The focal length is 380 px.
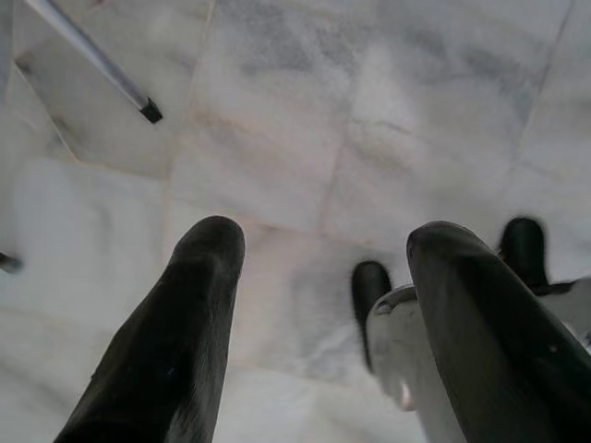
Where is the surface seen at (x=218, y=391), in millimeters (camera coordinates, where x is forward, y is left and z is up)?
(78, 17, -35)

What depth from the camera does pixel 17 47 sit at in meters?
0.646

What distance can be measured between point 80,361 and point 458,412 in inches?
30.24

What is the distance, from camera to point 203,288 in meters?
0.068

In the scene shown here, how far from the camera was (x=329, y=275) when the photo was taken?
63.8 cm

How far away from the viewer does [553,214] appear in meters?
0.618

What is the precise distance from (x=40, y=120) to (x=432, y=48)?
2.238 feet

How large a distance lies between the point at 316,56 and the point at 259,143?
17.3 cm

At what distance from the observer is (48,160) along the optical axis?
655 mm

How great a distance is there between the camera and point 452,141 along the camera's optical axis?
24.39 inches

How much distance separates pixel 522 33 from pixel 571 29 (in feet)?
0.250

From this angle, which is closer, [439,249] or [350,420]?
[439,249]

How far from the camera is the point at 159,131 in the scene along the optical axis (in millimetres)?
640

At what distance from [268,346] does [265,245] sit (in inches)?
6.87

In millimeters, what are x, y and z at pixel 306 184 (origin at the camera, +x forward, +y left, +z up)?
(634, -11, 63)

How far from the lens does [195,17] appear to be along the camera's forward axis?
24.71 inches

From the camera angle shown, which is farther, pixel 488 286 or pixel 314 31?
pixel 314 31

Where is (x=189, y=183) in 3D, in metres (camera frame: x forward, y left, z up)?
(0.643, 0.189, 0.066)

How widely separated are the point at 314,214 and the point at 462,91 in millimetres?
316

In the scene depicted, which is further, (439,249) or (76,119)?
(76,119)

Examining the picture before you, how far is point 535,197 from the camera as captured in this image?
618 millimetres
